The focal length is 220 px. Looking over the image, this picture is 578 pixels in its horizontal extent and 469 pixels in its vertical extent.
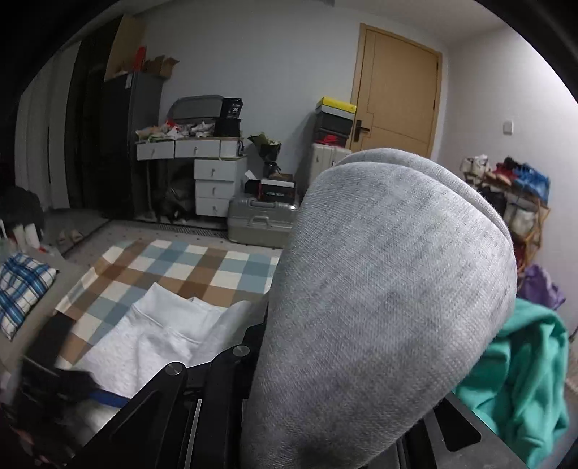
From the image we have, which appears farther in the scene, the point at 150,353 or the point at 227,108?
the point at 227,108

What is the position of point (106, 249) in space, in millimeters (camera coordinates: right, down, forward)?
(-1359, -4, 1188)

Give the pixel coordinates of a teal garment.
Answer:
(524, 378)

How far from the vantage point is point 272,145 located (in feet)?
5.287

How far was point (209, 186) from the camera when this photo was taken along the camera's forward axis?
155.7cm

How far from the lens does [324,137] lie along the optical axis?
4.777ft

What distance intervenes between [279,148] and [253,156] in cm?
23.8

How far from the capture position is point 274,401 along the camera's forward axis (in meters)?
0.051

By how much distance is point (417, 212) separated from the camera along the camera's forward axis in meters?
0.060

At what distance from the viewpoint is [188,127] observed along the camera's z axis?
148.6 cm

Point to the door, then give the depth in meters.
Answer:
[397,93], 1.535 meters

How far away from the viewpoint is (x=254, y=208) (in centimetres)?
139.3

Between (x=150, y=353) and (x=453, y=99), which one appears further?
(x=453, y=99)

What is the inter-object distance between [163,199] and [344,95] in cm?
183.1

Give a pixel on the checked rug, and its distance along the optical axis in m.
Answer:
(180, 267), 0.535 m

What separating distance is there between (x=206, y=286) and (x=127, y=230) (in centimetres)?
153.4

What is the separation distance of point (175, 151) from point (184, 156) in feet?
0.289

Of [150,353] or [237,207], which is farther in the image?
[237,207]

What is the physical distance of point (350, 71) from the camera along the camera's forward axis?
1.466 m

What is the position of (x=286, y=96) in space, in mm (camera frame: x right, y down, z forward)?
(-66, -1329, 1608)
